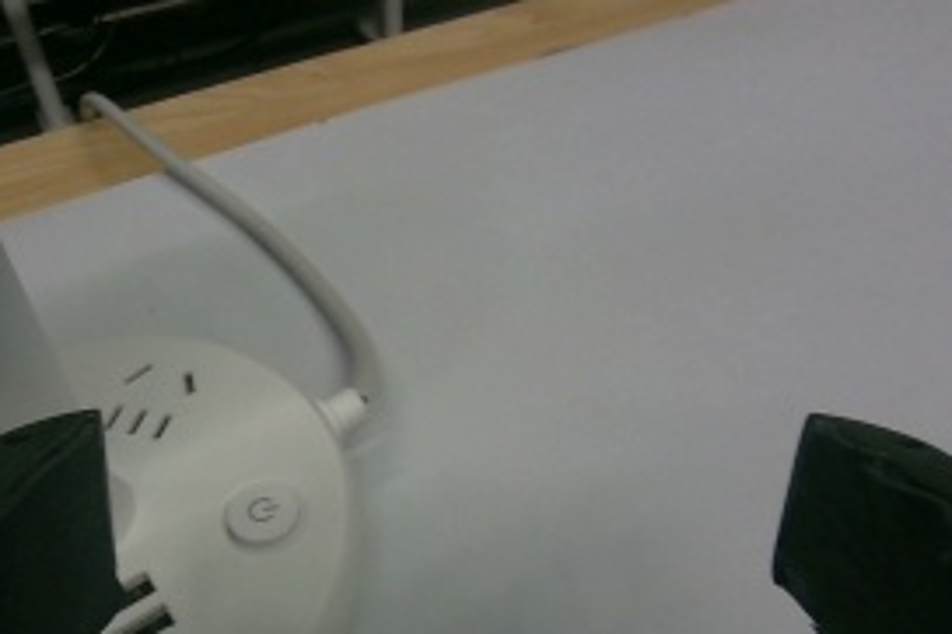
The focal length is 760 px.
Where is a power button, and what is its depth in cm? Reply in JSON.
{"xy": [260, 513], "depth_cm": 16.0}
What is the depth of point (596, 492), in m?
0.197
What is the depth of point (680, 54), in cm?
34.7
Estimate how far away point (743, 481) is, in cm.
19.8
